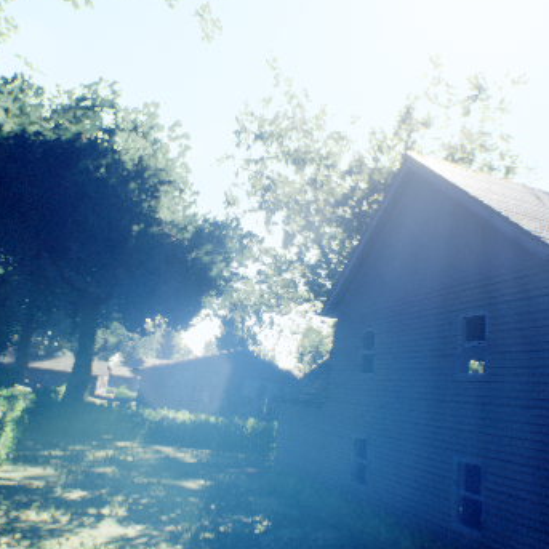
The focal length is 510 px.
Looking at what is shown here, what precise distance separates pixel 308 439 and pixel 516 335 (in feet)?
36.1

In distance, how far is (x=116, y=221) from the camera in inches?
1440

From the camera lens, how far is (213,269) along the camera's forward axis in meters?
38.2

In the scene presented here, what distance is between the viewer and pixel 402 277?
16.3m

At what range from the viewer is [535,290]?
1138 centimetres

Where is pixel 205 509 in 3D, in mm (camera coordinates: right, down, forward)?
(-2027, 6836, 14632)

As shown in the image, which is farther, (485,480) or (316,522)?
(316,522)

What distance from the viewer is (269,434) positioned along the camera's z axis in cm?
3191

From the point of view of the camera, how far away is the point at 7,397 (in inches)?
640

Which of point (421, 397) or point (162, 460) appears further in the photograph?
point (162, 460)

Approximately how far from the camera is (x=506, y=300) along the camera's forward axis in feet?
39.7

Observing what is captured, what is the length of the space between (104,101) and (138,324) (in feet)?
58.4

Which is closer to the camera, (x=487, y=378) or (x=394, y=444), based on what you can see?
(x=487, y=378)

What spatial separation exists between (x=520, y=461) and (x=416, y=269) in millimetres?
6342

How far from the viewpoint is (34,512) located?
1187 cm

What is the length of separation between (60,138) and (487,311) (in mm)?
34568

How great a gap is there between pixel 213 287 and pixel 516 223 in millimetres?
30024

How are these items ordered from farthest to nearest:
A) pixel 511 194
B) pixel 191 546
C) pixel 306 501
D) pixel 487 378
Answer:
pixel 306 501, pixel 511 194, pixel 487 378, pixel 191 546

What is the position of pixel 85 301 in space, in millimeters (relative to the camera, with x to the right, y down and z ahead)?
(-16442, 2406, 43481)

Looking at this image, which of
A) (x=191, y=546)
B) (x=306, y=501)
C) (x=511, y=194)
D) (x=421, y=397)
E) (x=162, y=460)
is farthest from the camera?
(x=162, y=460)

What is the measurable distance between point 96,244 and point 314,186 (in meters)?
16.4

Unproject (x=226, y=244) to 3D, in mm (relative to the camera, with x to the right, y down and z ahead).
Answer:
(-3597, -2171, 37282)

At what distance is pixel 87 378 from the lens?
141ft
